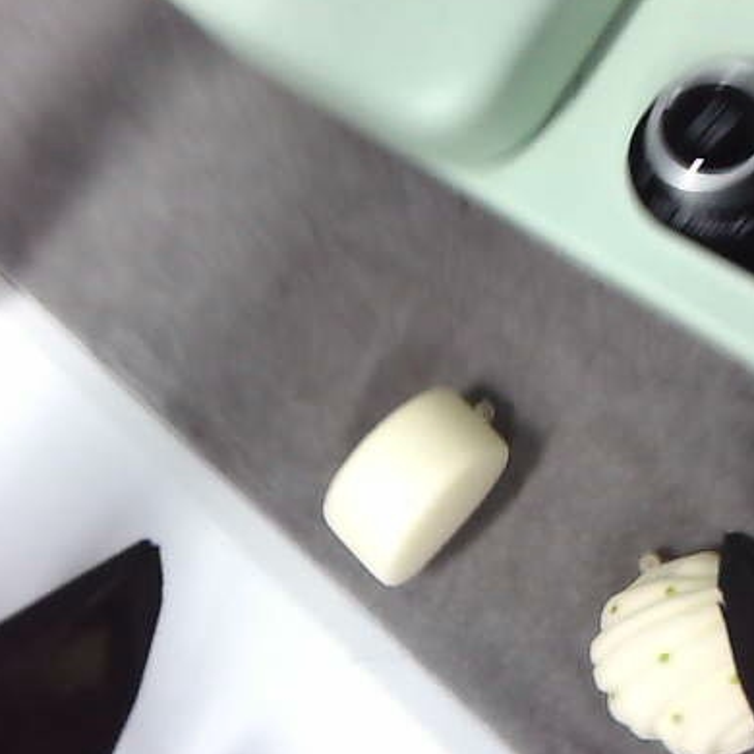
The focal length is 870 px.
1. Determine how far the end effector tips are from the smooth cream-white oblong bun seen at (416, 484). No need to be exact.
About 15 centimetres.
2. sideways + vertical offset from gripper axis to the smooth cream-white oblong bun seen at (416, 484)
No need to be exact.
1 centimetre to the left and 6 centimetres down.
